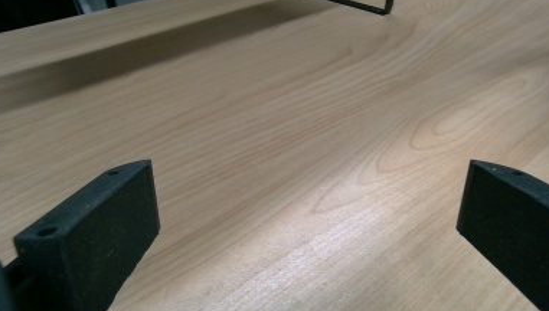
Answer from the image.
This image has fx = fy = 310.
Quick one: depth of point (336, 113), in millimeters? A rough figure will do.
In camera coordinates, point (336, 113) has a depth of 316 mm.
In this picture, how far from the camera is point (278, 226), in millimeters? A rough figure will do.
The distance between the lens and point (278, 226) is 217 mm.
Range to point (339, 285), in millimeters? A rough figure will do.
From the viewpoint of this photo, point (339, 285) is 182 mm away.
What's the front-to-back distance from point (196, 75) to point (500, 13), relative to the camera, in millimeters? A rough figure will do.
Measured from the camera, point (500, 13) sits behind point (196, 75) by 100 mm.
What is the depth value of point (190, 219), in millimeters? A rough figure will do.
Measured from the camera, point (190, 219) is 225 mm away.
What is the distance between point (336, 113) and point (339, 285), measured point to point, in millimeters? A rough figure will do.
Taking depth into account, point (336, 113) and point (339, 285) are 181 mm apart.
